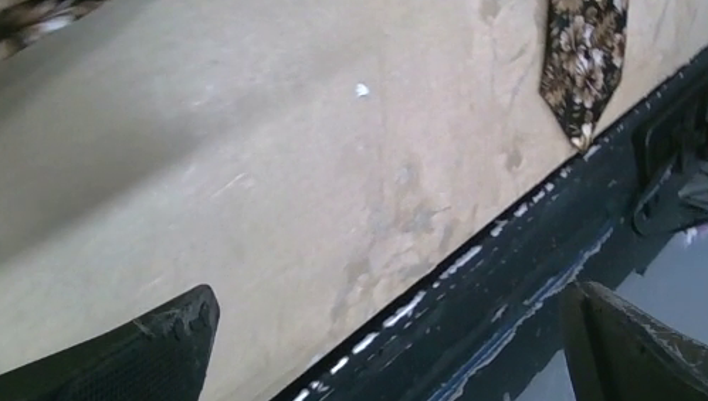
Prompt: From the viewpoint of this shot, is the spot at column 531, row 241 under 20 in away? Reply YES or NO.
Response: YES

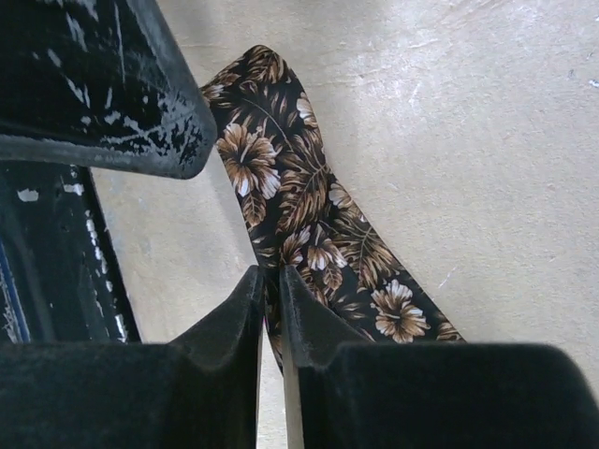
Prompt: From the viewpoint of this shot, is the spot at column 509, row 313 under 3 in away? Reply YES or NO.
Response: NO

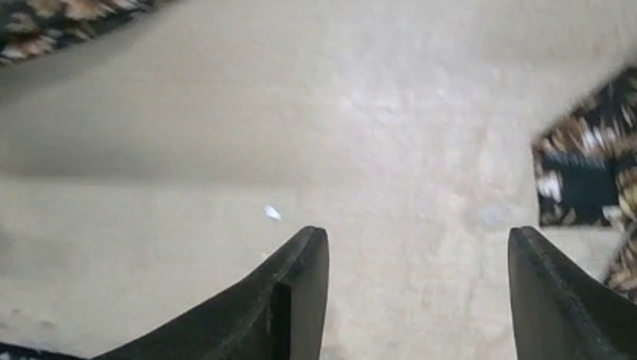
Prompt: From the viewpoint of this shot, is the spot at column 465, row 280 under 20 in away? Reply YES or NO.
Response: YES

